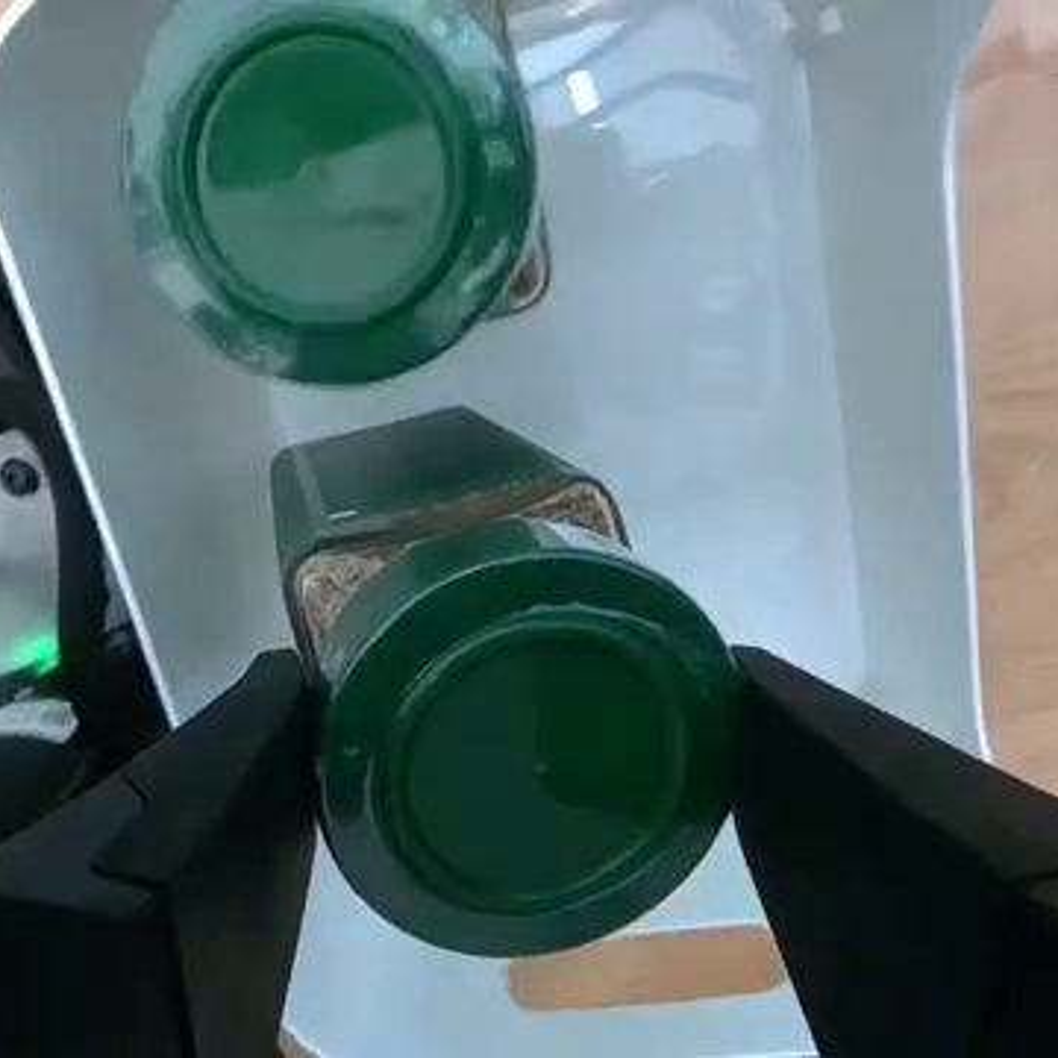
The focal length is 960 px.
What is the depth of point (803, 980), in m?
0.09
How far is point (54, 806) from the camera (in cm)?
17.3
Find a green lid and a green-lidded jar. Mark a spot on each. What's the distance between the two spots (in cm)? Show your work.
Green lid: pixel (527, 730), depth ≈ 8.9 cm
Green-lidded jar: pixel (333, 160), depth ≈ 9.4 cm
Gap in the image plane ≈ 5.8 cm
Depth gap = 9.4 - 8.9 = 0.5 cm
Straight-line distance = sqrt(gap in the image plane^2 + depth gap^2) = sqrt(5.8^2 + 0.5^2) = 5.8 cm
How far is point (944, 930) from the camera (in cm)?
6.5
